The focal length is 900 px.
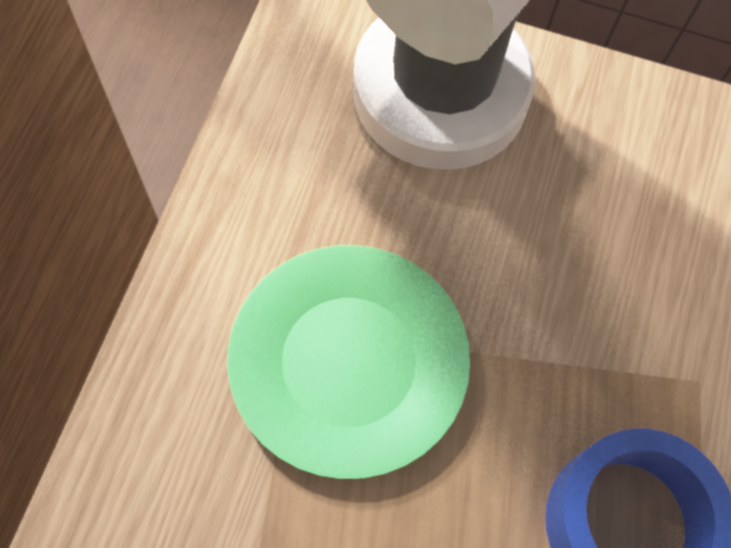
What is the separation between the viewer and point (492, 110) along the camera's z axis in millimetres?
635

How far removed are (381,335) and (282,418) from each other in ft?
0.28

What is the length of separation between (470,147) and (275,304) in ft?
0.57

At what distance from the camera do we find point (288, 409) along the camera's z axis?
1.892 feet

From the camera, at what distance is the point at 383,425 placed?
576mm

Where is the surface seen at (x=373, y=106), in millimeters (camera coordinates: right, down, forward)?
(6, -119, 632)

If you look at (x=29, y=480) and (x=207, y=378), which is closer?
(x=207, y=378)

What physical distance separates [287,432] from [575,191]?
27.2 centimetres

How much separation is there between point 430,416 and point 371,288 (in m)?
0.10

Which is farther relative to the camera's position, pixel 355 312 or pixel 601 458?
pixel 355 312

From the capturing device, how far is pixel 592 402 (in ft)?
1.95

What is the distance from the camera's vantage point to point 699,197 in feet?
2.15

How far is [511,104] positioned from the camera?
63.7 cm

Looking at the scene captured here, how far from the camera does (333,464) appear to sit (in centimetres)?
55.9

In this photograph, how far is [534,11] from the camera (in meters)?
0.88

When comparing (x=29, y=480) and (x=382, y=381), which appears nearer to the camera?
(x=382, y=381)

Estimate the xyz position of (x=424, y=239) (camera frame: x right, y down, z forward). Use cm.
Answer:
(4.2, -2.4, 63.4)
